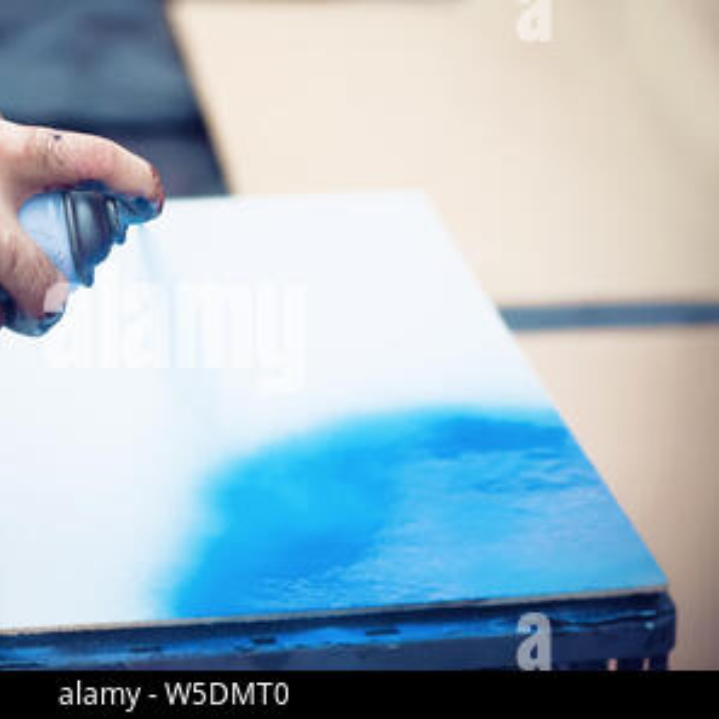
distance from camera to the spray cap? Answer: Its depth is about 27.1 inches.
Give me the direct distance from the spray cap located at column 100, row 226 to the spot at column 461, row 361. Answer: My estimate is 7.8 inches.
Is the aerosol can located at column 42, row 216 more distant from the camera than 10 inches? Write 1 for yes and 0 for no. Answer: 1
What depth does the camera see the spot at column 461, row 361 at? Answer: Close to 31.3 inches.
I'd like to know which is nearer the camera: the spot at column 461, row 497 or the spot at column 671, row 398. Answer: The spot at column 461, row 497 is closer.
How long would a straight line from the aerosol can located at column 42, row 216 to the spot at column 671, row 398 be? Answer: 14.4 inches
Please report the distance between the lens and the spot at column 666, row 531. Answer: That's 32.0 inches.
